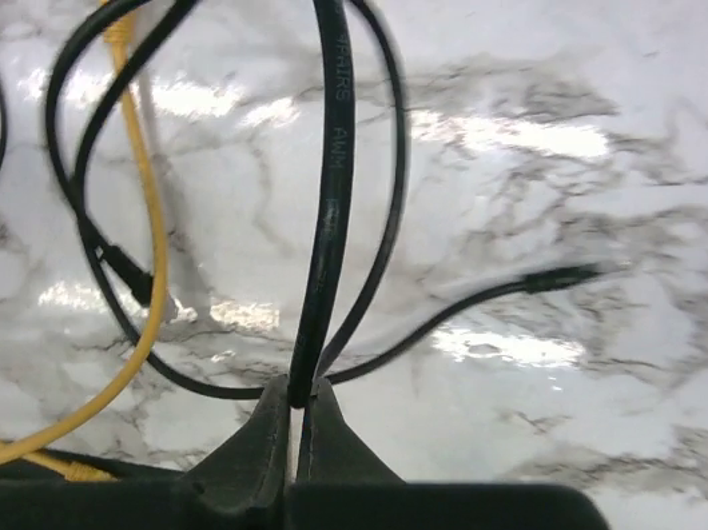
What is the remaining forward travel for the fingers to reach the marble at (580, 127)?
[A] 59.5 centimeters [B] 5.9 centimeters [C] 27.5 centimeters [D] 12.7 centimeters
-> D
To grab the marble at (580, 127), do I steer left or right?
[A] left [B] right
-> B
